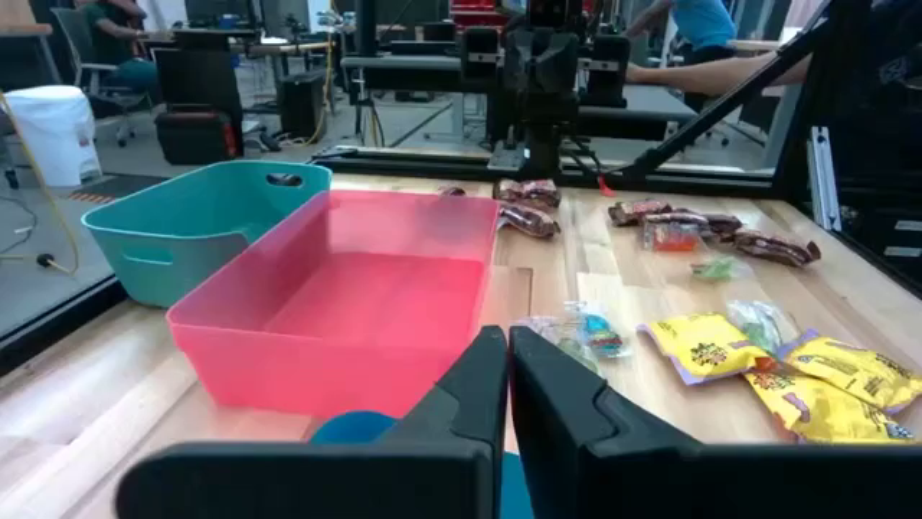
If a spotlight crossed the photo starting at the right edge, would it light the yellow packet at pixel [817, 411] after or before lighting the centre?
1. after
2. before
2. before
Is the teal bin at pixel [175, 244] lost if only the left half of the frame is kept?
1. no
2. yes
1. no
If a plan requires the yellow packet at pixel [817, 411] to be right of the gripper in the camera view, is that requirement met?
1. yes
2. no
1. yes
